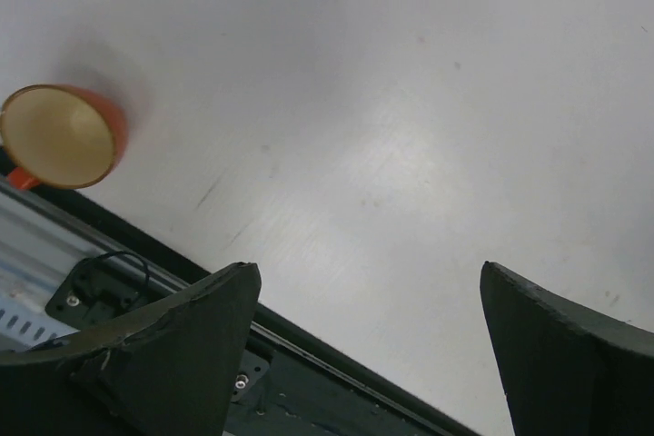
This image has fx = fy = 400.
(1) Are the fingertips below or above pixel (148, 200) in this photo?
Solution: Below
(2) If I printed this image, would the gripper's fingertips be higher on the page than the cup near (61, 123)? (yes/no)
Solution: No
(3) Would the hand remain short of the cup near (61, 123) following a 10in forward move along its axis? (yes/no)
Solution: No
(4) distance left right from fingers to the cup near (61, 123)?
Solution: 20cm to the left
